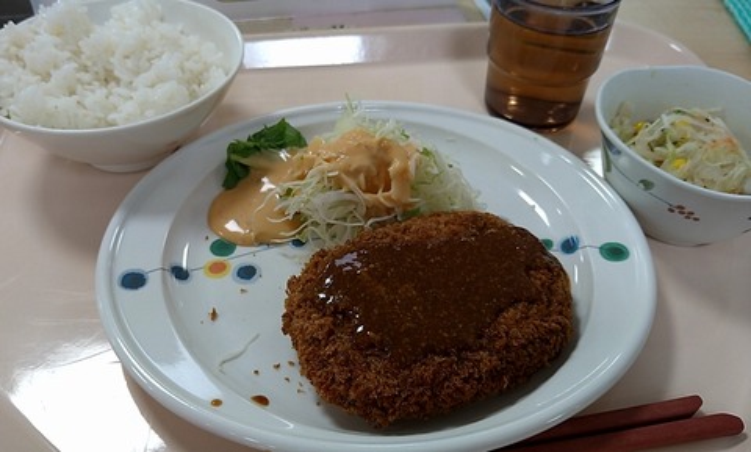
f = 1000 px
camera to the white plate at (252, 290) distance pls 44.8cm.
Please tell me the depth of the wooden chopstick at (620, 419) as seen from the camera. 38.9cm.
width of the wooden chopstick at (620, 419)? 0.7cm.
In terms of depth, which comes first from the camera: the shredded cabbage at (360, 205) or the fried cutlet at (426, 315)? The fried cutlet.
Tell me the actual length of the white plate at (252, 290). 23.9cm.
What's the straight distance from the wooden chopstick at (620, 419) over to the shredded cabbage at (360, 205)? 15.7cm.
